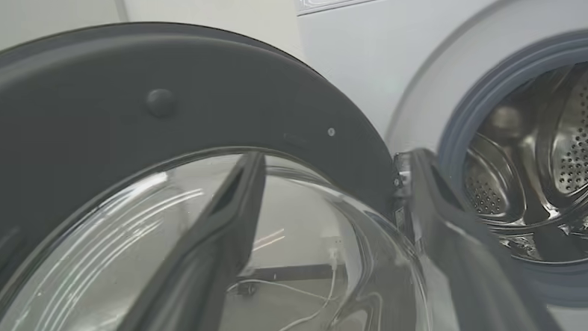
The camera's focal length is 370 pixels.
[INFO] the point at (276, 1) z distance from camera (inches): 39
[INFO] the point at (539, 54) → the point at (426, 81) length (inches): 5
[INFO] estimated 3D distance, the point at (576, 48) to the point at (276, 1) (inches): 32
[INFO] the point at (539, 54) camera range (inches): 14
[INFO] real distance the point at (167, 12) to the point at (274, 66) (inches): 38
